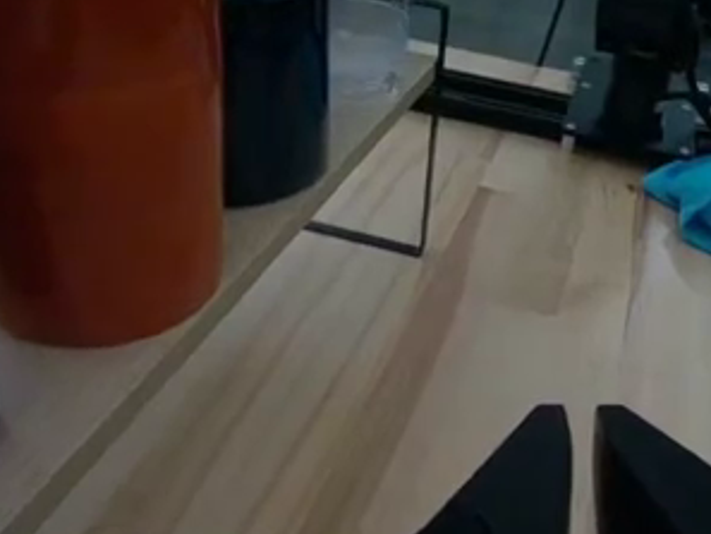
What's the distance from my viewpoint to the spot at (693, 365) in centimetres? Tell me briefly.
Looks like 48.2 centimetres.

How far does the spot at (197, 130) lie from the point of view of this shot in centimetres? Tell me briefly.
Estimated at 24.7 centimetres.

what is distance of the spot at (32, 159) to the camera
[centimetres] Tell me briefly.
22.0 centimetres from the camera.

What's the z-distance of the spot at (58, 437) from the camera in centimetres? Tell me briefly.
Roughly 23.7 centimetres.

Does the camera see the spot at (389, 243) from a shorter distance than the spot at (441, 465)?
No.

